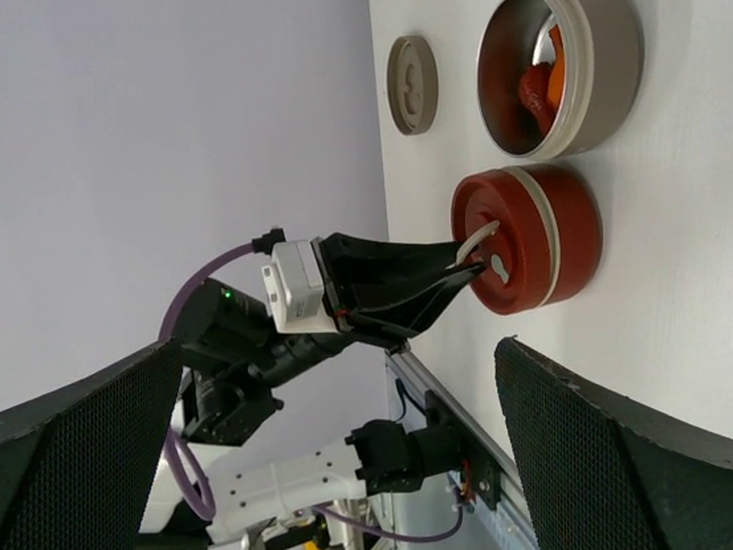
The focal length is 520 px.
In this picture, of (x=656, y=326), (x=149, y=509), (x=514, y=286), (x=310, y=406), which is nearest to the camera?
(x=656, y=326)

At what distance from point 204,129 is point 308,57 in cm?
19.3

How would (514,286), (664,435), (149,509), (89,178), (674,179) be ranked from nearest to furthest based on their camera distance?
1. (664,435)
2. (674,179)
3. (514,286)
4. (149,509)
5. (89,178)

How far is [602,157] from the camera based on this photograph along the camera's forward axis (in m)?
0.369

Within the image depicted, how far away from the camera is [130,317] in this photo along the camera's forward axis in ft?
2.686

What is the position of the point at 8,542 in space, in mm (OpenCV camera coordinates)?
(-50, 38, 71)

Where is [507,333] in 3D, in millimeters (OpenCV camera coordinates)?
(145, 60, 543)

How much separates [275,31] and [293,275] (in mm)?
576

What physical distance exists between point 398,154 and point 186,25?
355mm

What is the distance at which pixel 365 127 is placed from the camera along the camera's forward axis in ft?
2.776

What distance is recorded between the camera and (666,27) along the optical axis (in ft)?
0.990

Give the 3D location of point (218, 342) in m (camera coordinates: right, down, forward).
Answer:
(-0.112, 0.051, 0.388)

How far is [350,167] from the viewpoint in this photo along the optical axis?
85.8cm

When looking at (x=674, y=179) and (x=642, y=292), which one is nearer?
(x=674, y=179)

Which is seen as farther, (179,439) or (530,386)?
(179,439)

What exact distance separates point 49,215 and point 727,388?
0.819 meters

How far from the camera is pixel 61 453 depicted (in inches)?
3.28

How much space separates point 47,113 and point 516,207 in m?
0.672

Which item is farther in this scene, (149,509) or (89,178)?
(89,178)

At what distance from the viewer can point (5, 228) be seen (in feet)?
2.394

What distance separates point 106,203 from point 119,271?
10.7 centimetres

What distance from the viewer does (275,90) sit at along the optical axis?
2.589 feet

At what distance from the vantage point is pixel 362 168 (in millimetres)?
865
